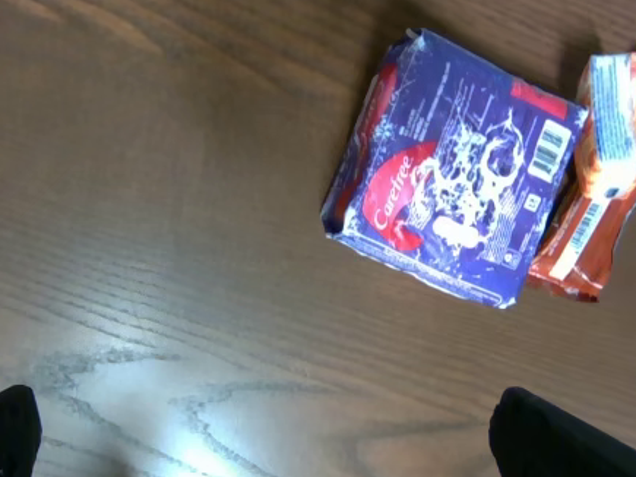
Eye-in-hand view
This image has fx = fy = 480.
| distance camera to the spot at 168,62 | 11.2 inches |
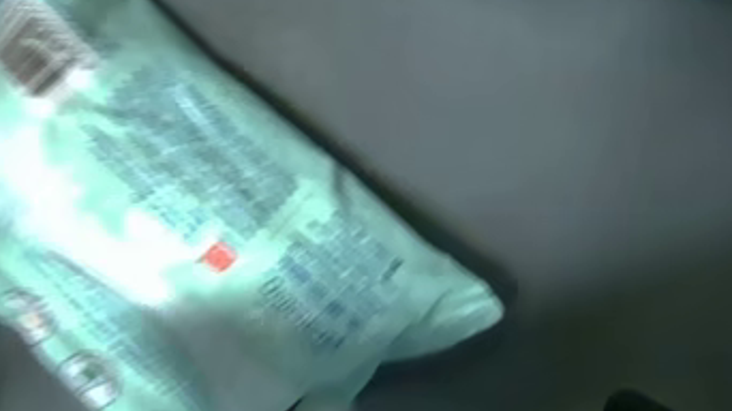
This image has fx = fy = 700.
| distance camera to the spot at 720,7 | 6.0 inches |
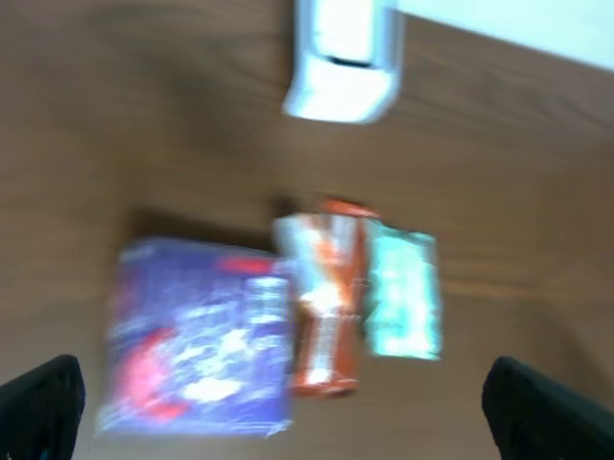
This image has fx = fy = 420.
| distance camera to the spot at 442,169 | 18.9 inches |
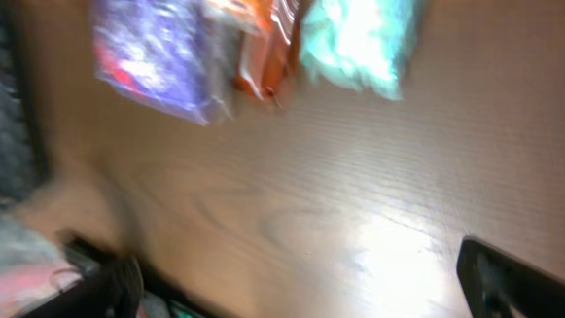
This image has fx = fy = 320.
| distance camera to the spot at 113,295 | 3.2 inches |
